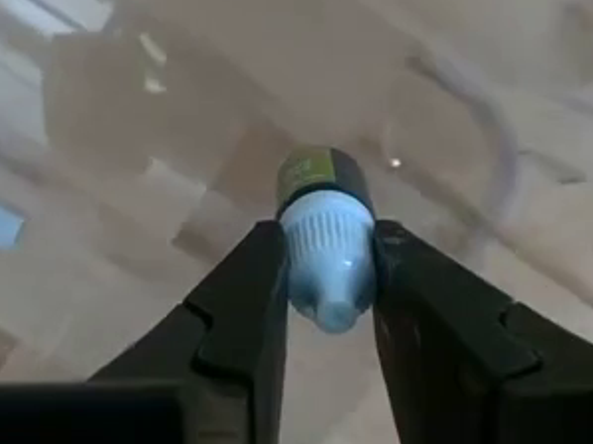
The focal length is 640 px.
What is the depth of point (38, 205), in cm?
15.6
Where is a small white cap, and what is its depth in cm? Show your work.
Position in the image: (326, 221)
Edges: (327, 191), (327, 332)
Size in pixels = 332 − 191 = 141 px
Real size ≈ 2.5 cm
Distance = focal length × real size ÷ size in pixels = 640 × 2.5 ÷ 141 = 11.3 cm
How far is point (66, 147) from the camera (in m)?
0.153
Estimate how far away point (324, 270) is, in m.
0.102
